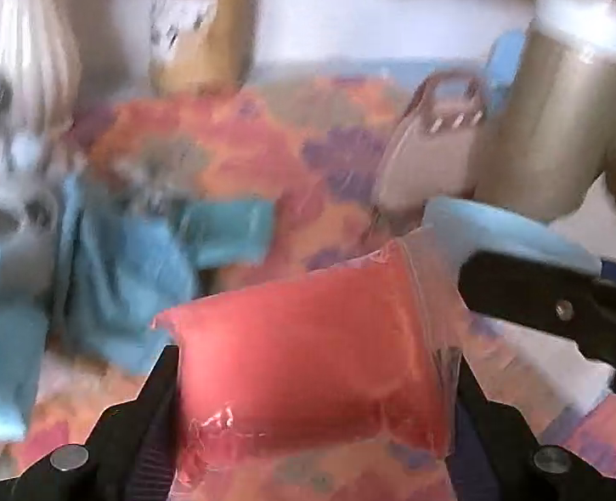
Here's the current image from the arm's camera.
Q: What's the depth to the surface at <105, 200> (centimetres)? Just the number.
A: 25.4
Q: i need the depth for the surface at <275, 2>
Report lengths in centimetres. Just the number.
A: 52.2
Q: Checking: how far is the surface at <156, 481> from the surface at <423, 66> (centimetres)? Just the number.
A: 64.4
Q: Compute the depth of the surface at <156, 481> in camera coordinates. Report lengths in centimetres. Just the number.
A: 8.7
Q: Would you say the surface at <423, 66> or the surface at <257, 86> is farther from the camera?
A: surface at <423, 66>
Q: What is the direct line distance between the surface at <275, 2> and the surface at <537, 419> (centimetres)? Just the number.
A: 47.8
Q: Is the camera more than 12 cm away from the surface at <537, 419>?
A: Yes
